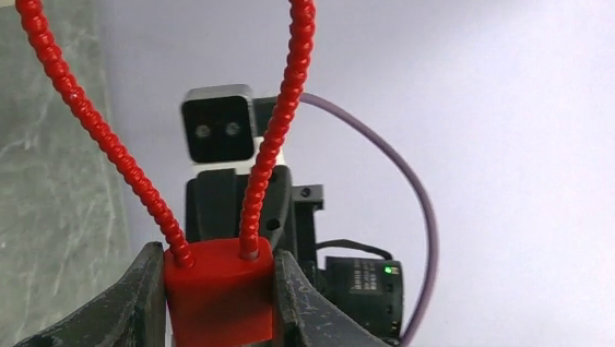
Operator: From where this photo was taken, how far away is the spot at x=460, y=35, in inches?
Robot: 27.7 in.
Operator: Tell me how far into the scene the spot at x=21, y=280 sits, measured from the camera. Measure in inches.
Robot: 18.5 in.
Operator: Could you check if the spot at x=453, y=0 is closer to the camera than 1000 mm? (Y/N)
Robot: Y.
